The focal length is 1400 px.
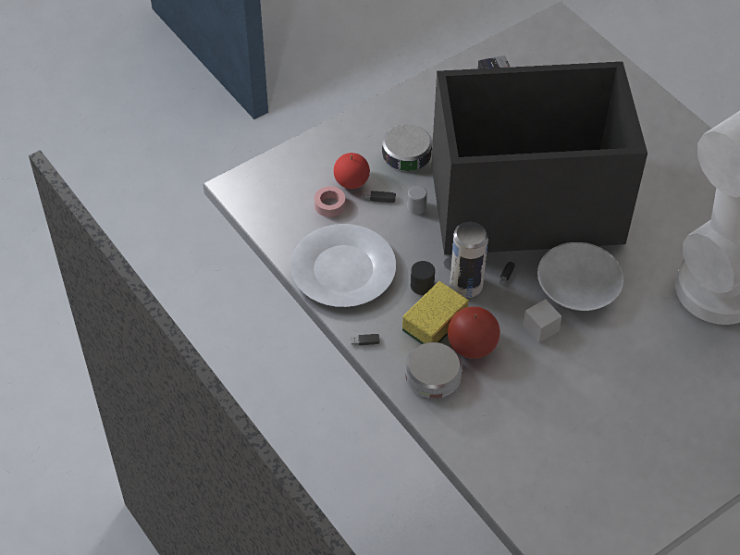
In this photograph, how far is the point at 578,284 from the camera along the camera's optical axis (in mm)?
2237

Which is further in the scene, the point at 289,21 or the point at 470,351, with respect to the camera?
the point at 289,21

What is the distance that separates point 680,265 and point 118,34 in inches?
82.53

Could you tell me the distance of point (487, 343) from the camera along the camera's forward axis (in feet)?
6.910

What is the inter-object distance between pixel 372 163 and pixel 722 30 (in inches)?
71.55

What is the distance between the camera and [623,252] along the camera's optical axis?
2.282m

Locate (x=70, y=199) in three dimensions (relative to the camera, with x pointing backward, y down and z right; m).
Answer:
(-2.039, -0.114, -0.437)

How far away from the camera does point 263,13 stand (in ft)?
12.752

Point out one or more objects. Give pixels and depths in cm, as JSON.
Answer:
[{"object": "can", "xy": [468, 259], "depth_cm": 214.0}, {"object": "plate", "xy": [343, 265], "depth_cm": 225.8}]

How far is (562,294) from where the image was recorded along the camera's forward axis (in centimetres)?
222.4

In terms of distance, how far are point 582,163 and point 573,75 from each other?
18.8 centimetres

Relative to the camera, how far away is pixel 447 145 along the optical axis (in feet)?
7.025

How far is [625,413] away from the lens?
82.43 inches

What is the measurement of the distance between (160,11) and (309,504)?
2389 millimetres

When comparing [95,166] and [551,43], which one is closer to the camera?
[551,43]

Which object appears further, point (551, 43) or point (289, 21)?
point (289, 21)

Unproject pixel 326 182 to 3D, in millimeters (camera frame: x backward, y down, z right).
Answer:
(-2371, -161, -75)

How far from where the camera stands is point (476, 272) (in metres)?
2.170
